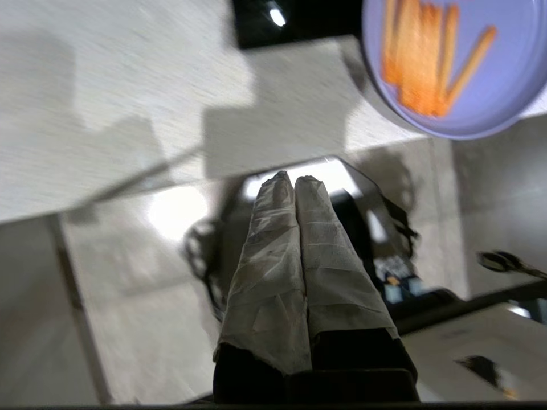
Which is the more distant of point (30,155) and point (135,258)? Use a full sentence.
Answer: In terms of distance to the camera, between point (30,155) and point (135,258) the larger belongs to point (135,258).
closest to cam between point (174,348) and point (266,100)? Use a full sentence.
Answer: Between point (174,348) and point (266,100), the one more in the foreground is point (266,100).
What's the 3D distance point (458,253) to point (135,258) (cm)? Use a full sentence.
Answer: The actual distance between point (458,253) and point (135,258) is close to 112.6 centimetres.
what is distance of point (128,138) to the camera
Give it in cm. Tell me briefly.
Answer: Point (128,138) appears at a camera distance of 31.5 centimetres.
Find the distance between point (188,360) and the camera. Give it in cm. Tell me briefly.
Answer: Along the camera's viewing axis, point (188,360) is 129.2 centimetres out.
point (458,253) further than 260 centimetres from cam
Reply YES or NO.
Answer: NO.
